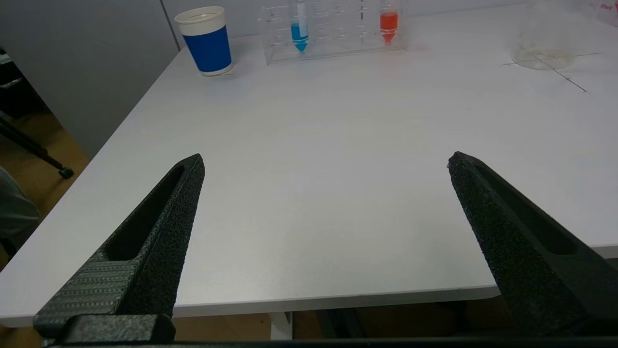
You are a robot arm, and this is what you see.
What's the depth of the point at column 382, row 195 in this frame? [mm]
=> approximately 284mm
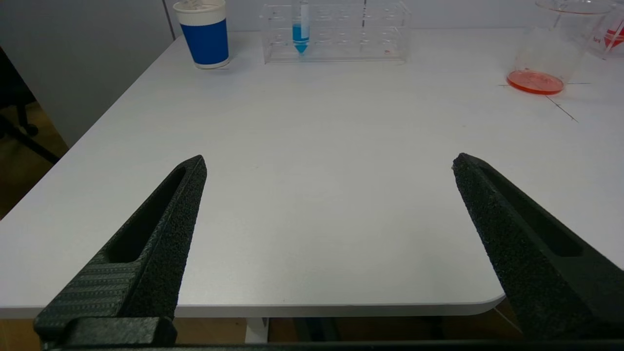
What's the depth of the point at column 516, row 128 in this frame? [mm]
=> approximately 370mm
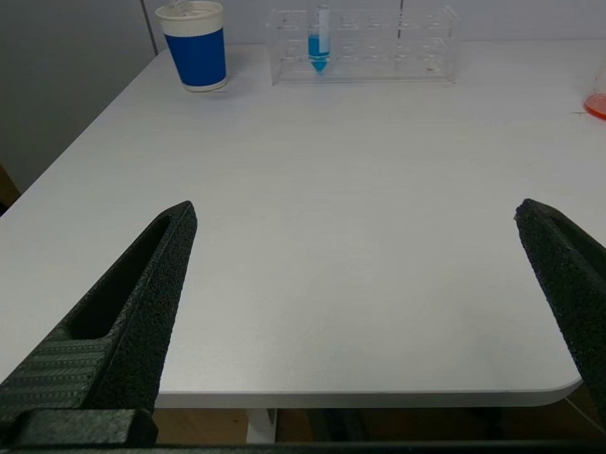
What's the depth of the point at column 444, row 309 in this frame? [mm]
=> approximately 255mm
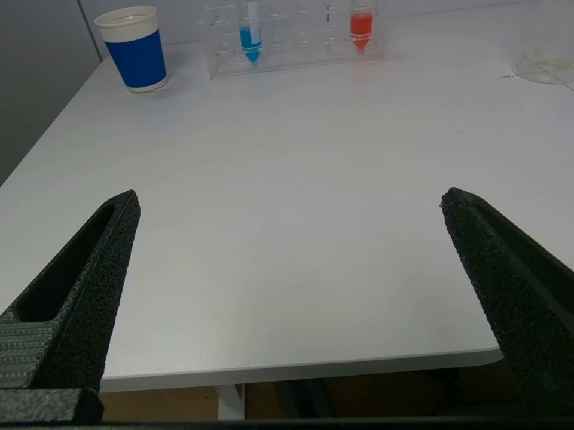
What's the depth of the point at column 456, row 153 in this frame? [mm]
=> approximately 355mm
